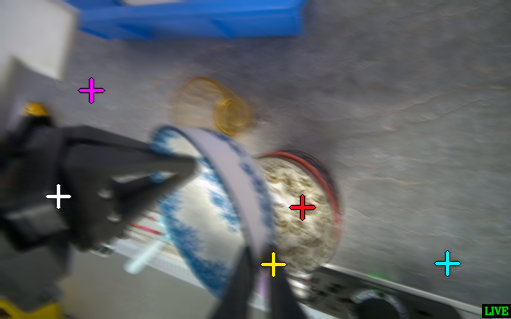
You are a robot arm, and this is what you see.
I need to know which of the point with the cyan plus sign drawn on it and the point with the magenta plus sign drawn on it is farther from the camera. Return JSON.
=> {"estimate": "point with the magenta plus sign drawn on it"}
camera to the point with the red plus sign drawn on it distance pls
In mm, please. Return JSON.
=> {"estimate_mm": 194}
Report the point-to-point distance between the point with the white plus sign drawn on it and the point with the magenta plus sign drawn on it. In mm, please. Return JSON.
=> {"estimate_mm": 426}
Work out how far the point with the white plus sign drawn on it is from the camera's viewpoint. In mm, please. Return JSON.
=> {"estimate_mm": 85}
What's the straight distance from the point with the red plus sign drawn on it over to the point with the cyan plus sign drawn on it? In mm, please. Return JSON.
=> {"estimate_mm": 221}
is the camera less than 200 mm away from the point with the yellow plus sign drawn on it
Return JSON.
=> {"estimate": true}
